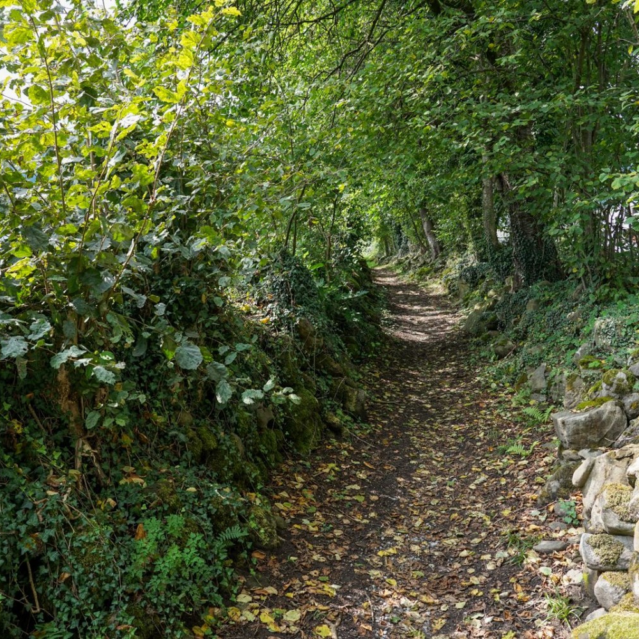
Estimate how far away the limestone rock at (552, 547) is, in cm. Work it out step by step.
Endpoints: (532, 546), (567, 546)
True span ≈ 28.7 cm
Span in the image = 567 − 532 = 35 px
Focal length ≈ 530 px
Distance = focal length × true span / span in the image = 530 × 28.7 / 35 = 434.6 cm
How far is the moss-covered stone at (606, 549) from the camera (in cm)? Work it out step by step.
Endpoints: (583, 552), (630, 552)
True span ≈ 33.5 cm
Span in the image = 630 − 583 = 47 px
Distance = focal length × true span / span in the image = 530 × 33.5 / 47 = 377.8 cm
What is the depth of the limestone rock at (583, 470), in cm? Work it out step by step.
Endpoints: (591, 457), (574, 486)
True span ≈ 30.8 cm
Span in the image = √((591 − 574)² + (486 − 457)²) = 34 px
Distance = focal length × true span / span in the image = 530 × 30.8 / 34 = 480.1 cm
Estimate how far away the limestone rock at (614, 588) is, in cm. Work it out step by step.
Endpoints: (609, 571), (609, 609)
True span ≈ 25.6 cm
Span in the image = 609 − 571 = 38 px
Distance = focal length × true span / span in the image = 530 × 25.6 / 38 = 357.1 cm
